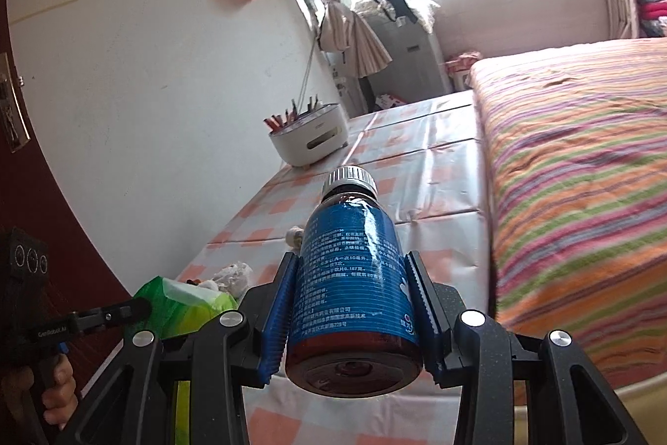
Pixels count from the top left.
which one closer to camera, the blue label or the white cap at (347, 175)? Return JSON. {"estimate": "blue label"}
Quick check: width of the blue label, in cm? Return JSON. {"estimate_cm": 3.6}
